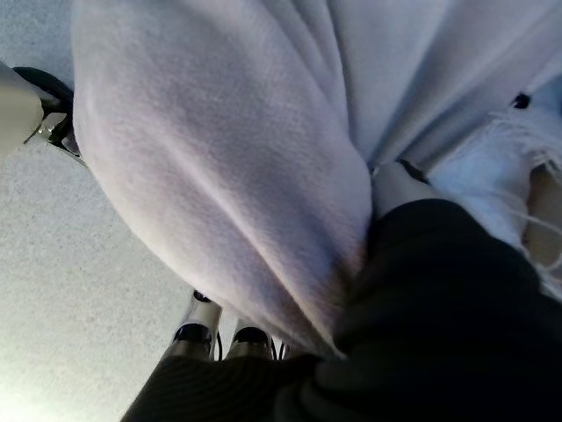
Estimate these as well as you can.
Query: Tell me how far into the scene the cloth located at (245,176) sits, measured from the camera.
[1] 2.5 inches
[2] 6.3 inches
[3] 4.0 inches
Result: 1
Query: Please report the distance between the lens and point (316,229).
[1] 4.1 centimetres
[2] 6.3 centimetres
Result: 2
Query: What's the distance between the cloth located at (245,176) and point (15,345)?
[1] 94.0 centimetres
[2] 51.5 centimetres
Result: 2
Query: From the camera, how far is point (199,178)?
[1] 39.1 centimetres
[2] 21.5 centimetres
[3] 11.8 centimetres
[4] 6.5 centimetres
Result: 4
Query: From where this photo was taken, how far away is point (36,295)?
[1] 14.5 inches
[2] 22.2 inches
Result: 1
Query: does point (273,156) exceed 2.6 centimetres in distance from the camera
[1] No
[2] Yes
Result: 2
